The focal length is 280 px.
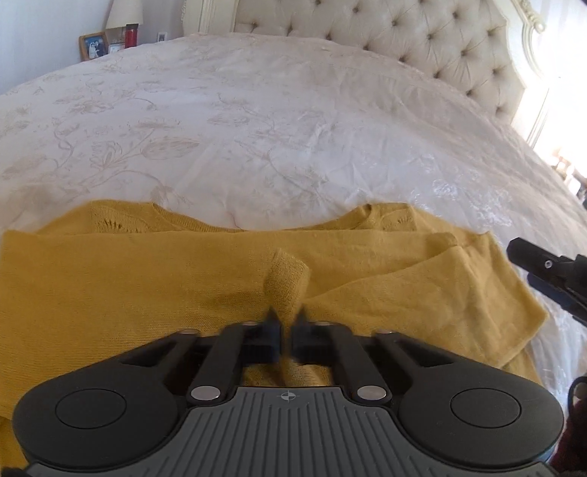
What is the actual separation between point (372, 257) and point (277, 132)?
22.4 centimetres

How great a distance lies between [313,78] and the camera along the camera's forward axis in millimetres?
651

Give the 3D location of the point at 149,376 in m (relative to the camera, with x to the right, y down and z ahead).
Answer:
(-0.038, 0.036, 0.061)

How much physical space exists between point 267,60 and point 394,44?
566 mm

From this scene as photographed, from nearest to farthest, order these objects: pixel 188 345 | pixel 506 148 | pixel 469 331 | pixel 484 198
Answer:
1. pixel 188 345
2. pixel 469 331
3. pixel 484 198
4. pixel 506 148

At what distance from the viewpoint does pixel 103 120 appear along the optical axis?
287 millimetres

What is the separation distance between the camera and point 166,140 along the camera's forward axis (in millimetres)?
268

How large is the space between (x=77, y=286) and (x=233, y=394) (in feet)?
0.435

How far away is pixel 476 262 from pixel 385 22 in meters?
1.056

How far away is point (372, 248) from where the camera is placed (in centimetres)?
21.3

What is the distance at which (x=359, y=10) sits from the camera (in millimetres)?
801

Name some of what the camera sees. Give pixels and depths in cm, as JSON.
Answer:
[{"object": "bed", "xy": [276, 118], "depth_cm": 39.0}]

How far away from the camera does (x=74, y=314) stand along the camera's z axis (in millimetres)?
118

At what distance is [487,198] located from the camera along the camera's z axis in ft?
1.272

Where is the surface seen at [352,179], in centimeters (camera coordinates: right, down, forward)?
(6.5, -6.5, 30.5)

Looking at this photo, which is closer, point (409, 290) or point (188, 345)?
point (188, 345)

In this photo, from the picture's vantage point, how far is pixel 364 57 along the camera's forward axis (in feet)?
2.459

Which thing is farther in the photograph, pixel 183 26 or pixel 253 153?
pixel 183 26
